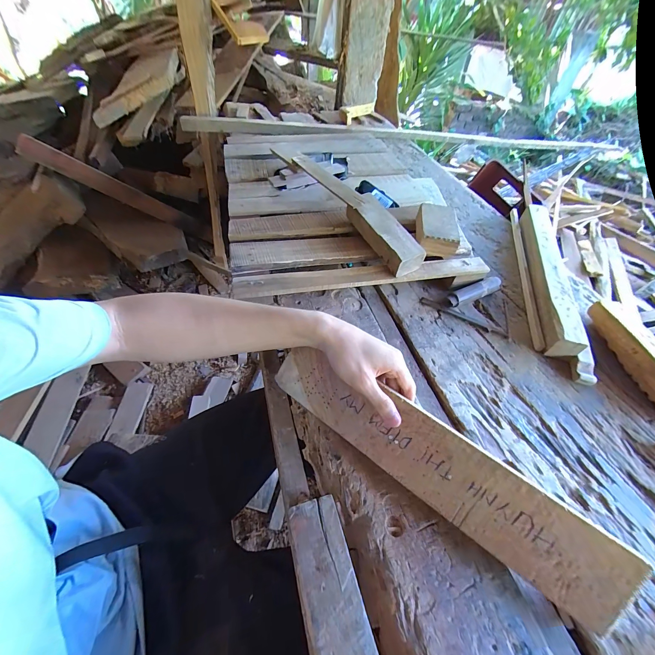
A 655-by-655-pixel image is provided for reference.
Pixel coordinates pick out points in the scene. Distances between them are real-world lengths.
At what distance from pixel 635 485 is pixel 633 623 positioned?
155mm

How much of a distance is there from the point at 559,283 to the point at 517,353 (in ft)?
0.56

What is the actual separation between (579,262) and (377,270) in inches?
49.41

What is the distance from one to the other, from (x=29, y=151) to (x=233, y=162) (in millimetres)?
1027

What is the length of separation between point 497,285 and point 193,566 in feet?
2.18

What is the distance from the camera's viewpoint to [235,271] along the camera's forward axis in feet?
1.67

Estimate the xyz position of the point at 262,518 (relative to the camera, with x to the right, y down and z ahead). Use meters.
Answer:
(-0.200, 0.584, 0.886)

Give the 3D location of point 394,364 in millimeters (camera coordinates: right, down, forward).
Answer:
(76, 42, 328)

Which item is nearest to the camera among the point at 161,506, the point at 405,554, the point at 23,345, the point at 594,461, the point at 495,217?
the point at 23,345

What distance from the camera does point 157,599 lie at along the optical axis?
0.35m

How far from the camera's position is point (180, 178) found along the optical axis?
1.51 m

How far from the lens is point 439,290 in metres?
0.57

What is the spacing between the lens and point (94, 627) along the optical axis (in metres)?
0.29

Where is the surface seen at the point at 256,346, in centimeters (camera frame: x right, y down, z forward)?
(-8.4, 2.3, 34.8)

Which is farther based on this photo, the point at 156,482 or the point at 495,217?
the point at 495,217

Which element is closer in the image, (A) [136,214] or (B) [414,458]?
(B) [414,458]

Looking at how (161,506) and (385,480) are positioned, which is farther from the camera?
(161,506)

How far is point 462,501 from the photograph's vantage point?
299 mm

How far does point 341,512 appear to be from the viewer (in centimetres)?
32.6

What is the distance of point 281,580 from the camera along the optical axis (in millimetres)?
406

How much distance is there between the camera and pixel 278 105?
169.4 cm

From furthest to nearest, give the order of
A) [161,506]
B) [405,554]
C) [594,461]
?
1. [161,506]
2. [594,461]
3. [405,554]

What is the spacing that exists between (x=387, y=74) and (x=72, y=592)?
1731 mm
